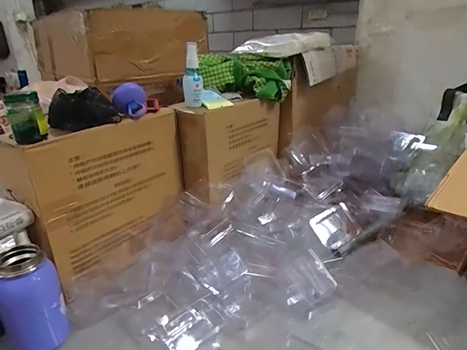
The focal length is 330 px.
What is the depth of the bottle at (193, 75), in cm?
65.0
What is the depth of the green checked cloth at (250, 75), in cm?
76.3
